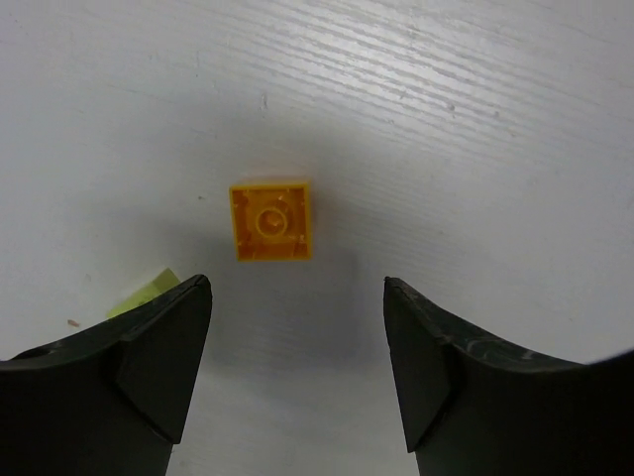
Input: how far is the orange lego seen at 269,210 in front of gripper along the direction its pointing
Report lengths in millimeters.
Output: 29mm
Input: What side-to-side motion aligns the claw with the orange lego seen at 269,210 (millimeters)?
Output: 11mm to the left
